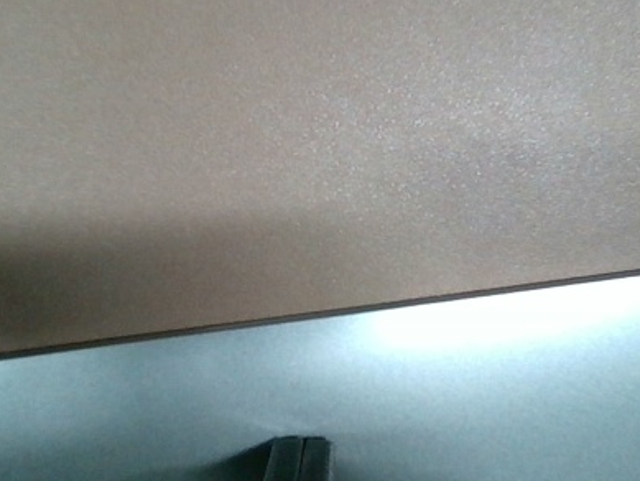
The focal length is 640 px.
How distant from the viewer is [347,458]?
16.5 centimetres

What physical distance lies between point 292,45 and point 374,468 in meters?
0.11

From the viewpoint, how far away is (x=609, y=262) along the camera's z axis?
0.17 meters

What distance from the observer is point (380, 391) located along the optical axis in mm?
165

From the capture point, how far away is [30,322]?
0.527ft

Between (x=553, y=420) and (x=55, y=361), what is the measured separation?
0.426ft

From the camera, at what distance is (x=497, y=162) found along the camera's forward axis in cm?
16.8

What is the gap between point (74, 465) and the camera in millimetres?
159

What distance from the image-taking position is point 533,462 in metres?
0.17

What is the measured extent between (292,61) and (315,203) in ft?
0.12

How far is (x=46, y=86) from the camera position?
0.517ft

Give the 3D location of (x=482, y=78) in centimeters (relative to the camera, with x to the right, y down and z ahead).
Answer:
(4.3, -4.3, 16.6)

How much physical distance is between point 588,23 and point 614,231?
0.185ft

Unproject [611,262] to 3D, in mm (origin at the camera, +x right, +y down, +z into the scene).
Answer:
(80, 6, 172)

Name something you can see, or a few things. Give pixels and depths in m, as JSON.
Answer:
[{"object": "lid", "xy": [553, 412], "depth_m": 0.169}]
